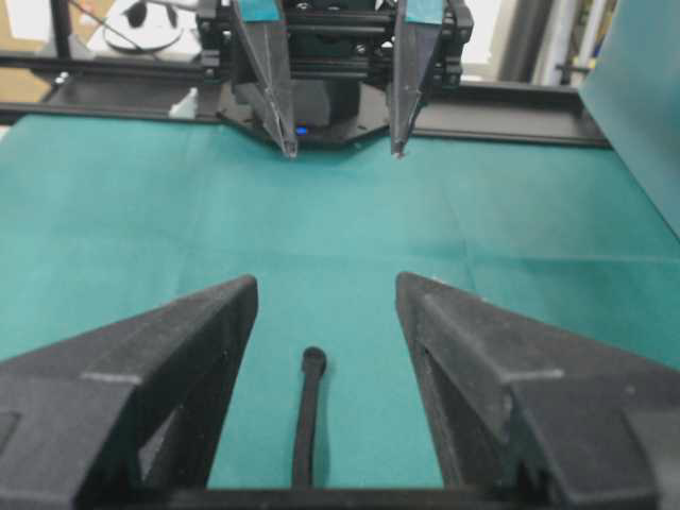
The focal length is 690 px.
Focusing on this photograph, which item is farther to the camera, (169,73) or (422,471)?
(169,73)

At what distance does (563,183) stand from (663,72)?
166 mm

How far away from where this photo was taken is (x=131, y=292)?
1.738ft

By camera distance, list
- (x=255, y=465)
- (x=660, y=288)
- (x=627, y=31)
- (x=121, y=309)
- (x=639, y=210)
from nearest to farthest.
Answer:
(x=255, y=465)
(x=121, y=309)
(x=660, y=288)
(x=639, y=210)
(x=627, y=31)

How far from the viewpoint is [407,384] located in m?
0.479

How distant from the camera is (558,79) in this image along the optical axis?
2.861 metres

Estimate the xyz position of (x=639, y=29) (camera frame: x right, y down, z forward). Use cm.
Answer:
(36.3, -28.4, 83.0)

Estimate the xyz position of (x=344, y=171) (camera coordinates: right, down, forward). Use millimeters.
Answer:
(8, -100, 735)

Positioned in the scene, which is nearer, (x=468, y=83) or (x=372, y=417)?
(x=372, y=417)

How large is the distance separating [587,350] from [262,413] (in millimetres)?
373

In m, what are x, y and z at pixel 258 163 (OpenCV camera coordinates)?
(-0.083, -0.108, 0.731)

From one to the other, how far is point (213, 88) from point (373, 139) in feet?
0.752

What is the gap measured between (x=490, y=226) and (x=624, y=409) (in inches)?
24.07

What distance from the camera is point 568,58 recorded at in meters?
2.841

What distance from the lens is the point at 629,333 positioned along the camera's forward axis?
554 millimetres

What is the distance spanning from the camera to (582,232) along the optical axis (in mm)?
680

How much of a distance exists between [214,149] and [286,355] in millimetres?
333

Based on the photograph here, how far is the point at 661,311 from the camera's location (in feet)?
1.914

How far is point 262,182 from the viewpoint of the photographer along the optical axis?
0.697 m

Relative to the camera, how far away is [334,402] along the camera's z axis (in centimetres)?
45.7

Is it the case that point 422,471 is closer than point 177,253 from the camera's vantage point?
Yes

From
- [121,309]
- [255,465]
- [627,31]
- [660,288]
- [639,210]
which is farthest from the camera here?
[627,31]

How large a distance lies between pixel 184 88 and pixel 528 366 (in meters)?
0.863
